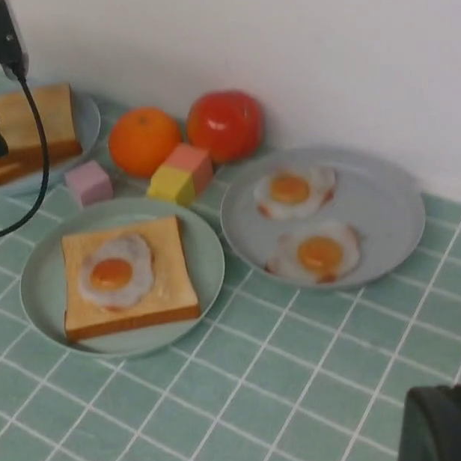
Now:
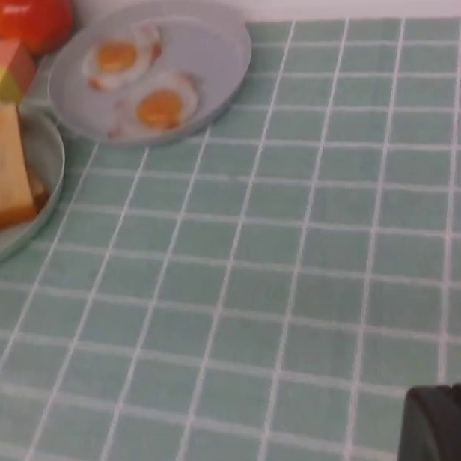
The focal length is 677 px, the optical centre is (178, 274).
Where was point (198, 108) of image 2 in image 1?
[357, 266]
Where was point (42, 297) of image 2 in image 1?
[170, 405]
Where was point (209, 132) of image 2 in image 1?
[363, 292]
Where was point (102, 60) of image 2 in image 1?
[276, 189]
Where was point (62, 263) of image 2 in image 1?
[196, 377]
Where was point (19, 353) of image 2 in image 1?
[138, 454]
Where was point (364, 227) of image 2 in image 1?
out of view
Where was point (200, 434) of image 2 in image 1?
out of view
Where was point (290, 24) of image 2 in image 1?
out of view
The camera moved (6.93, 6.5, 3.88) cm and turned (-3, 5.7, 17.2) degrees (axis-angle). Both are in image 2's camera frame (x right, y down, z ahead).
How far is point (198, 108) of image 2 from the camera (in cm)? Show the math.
Same point in image 1: (357, 266)
Lens distortion: small
Without the rotation = (357, 266) rotated by (3, -5.7, -17.2) degrees = (273, 190)
Disparity in y = 190 − 108 = 82 px
Pixels from centre = 190 − 274 = -84 px
Depth = (focal length × move down − pixels from centre × move ahead) ÷ disparity = (677 × 6.5 − (-84) × 3.88) ÷ 82 = (4400.5 − (-325.92)) ÷ 82 = 4726.42 ÷ 82 = 57.6 cm
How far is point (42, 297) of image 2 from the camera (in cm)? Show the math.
Same point in image 1: (170, 405)
Lens distortion: small
Without the rotation = (170, 405) rotated by (3, -5.7, -17.2) degrees = (137, 376)
Disparity in x = 137 − 42 = 95 px
Pixels from centre = 137 − 178 = -41 px
Depth = (focal length × move right − pixels from centre × move ahead) ÷ disparity = (677 × 6.93 − (-41) × 3.88) ÷ 95 = (4691.61 − (-159.08)) ÷ 95 = 4850.69 ÷ 95 = 51.1 cm
